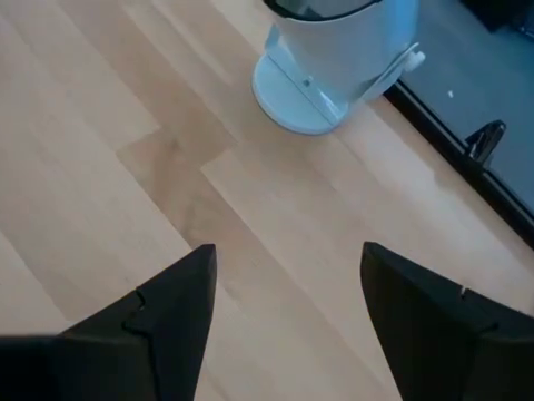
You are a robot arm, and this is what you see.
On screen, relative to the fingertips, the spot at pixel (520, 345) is lower.
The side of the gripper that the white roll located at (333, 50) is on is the right.
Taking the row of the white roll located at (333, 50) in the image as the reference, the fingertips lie below it.
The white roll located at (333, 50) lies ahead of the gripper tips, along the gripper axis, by 175 millimetres.
